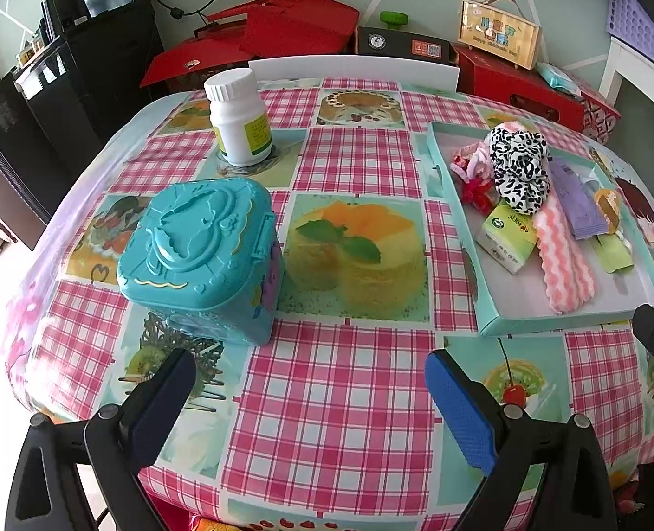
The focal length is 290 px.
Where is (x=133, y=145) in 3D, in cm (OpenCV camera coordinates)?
(-29.6, -18.9, 33.9)

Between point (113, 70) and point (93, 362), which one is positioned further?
point (113, 70)

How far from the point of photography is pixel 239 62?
1.491 feet

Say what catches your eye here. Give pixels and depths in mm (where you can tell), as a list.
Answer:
- green tissue pack [507,236]: 188 mm
- checked tablecloth [333,417]: 153 mm
- closed teal plastic box [198,255]: 117 mm
- shallow teal tray [454,203]: 216 mm
- leopard-print scrunchie [518,167]: 174 mm
- pink-and-white wavy cloth [564,259]

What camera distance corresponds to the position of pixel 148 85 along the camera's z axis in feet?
1.574

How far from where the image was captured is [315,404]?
0.520 feet

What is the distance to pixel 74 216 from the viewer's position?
0.854 feet

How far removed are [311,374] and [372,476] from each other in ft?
0.250

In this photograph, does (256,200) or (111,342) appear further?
(111,342)

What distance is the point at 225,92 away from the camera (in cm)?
21.1

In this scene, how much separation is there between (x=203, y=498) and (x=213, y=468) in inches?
0.92

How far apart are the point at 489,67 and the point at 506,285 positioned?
523 mm

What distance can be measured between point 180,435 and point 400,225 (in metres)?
0.229

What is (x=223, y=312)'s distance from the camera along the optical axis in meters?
0.121

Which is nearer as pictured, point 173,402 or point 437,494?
point 173,402

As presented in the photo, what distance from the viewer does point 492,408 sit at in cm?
6.8

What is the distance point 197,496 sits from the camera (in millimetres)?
119

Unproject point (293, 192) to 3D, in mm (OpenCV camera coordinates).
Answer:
(-31, -68, 258)
